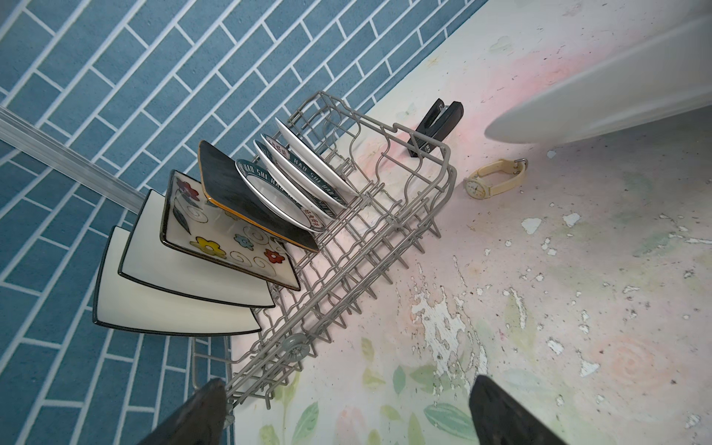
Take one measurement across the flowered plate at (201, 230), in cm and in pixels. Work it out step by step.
True span ≈ 19.4 cm
Edges: (165, 206), (286, 250)
Span in pixels = √((286 − 165)² + (250 − 206)²) = 129 px
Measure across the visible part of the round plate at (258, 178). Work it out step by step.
True span ≈ 15.9 cm
Edges: (236, 161), (315, 232)
Span in pixels = √((315 − 236)² + (232 − 161)²) = 106 px
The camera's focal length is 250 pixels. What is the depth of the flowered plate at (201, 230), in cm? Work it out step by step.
Distance = focal length × true span / span in pixels = 250 × 19.4 / 129 = 37.6 cm
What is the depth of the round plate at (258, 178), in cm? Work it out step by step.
Distance = focal length × true span / span in pixels = 250 × 15.9 / 106 = 37.5 cm
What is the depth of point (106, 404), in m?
0.315
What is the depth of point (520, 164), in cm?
31.9
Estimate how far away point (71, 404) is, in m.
0.292
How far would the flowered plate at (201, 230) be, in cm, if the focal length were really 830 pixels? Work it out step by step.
Distance = focal length × true span / span in pixels = 830 × 19.4 / 129 = 124.8 cm
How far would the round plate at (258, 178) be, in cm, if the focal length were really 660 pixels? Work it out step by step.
Distance = focal length × true span / span in pixels = 660 × 15.9 / 106 = 99.0 cm
